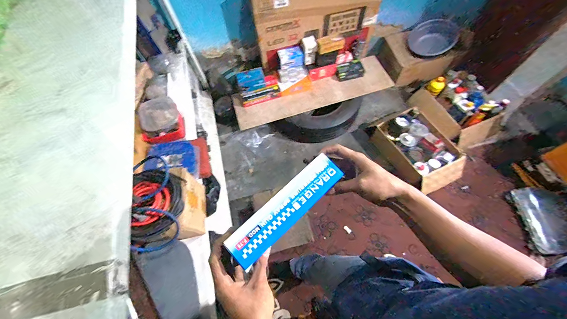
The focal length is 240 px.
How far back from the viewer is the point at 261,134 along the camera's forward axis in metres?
1.688

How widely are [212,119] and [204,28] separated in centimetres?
55.2

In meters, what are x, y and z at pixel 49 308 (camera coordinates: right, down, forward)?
(-0.390, 0.250, 0.400)

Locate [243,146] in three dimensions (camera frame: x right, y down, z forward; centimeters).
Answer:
(-28.2, -8.9, 169.9)

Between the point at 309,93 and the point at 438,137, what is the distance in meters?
0.832

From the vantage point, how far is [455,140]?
5.387 feet

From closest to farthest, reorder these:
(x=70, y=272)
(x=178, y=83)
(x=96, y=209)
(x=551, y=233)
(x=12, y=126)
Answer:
(x=70, y=272) < (x=96, y=209) < (x=12, y=126) < (x=178, y=83) < (x=551, y=233)

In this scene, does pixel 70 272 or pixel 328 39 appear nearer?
pixel 70 272

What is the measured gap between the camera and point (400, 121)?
151.3 centimetres

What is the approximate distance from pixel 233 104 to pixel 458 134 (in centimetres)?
152.1

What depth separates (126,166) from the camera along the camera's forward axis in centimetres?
55.5

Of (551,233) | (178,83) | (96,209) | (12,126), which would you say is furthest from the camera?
(551,233)

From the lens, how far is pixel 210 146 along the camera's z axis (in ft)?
5.054

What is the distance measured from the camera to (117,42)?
26.23 inches

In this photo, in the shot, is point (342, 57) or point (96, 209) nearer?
point (96, 209)

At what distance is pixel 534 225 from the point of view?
131.3cm

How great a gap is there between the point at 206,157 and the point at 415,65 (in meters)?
1.619

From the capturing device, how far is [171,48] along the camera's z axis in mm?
1274

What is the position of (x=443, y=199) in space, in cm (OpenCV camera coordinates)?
(101.5, 25.5, 152.2)

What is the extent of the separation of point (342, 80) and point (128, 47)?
51.82 inches

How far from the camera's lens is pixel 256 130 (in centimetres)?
168.1

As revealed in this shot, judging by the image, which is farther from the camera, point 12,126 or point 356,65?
point 356,65

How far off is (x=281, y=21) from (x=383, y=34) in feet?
2.426
